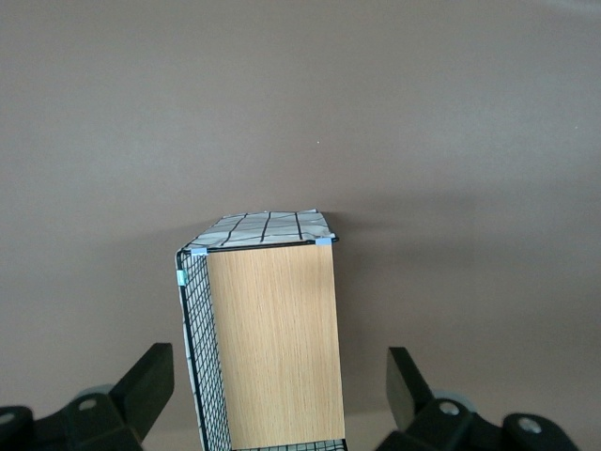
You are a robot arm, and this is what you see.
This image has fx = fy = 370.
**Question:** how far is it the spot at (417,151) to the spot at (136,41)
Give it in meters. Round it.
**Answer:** 0.44 meters

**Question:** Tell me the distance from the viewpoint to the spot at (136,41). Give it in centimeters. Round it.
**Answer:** 52 centimeters

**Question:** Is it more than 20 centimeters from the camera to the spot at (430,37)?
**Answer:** Yes

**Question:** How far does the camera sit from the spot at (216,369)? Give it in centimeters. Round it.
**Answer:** 40 centimeters

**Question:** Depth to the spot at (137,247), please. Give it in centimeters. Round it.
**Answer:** 56 centimeters

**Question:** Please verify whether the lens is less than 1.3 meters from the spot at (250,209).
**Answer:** Yes

